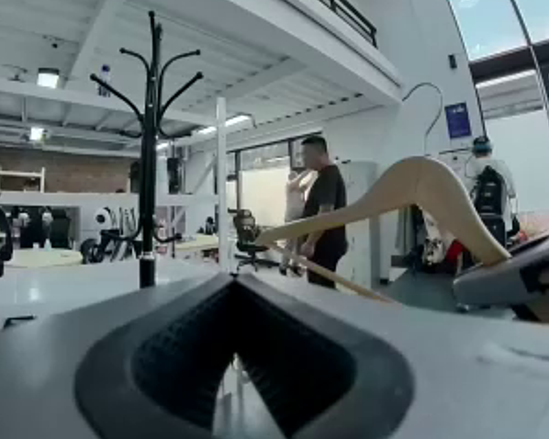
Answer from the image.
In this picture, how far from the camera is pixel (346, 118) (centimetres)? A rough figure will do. Pixel (346, 118) sits about 413 centimetres away.
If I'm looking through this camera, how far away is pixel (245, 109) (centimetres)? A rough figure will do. It's about 422 centimetres away.
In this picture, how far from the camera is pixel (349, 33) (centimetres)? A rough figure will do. About 227 centimetres from the camera.
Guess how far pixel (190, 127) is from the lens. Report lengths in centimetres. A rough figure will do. Looks like 156 centimetres.
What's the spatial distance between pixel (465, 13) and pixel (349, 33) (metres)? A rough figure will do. About 2.37 metres apart.
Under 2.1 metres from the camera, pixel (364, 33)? no
